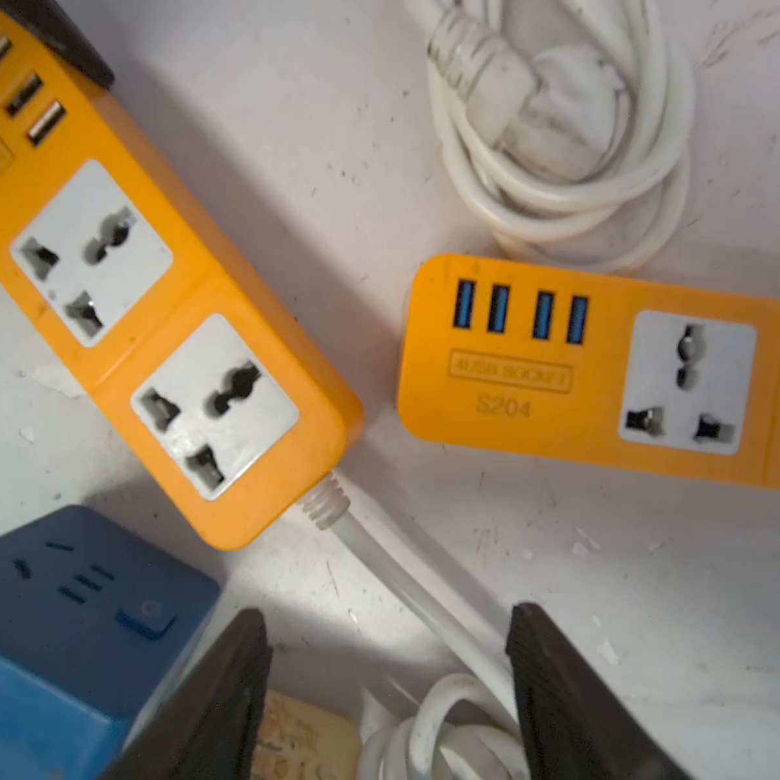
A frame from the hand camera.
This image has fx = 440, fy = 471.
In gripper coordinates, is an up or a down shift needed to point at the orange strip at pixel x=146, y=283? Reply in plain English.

In the gripper's own frame, pointing straight at the orange strip at pixel x=146, y=283 requires the gripper to move up.

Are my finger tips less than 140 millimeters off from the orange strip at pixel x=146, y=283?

Yes.

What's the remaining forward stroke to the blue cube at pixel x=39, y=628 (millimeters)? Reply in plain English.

To be level with the blue cube at pixel x=39, y=628, the gripper must still advance 6 millimeters.

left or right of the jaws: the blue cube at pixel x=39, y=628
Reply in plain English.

To line up with the blue cube at pixel x=39, y=628, the gripper must shift left.

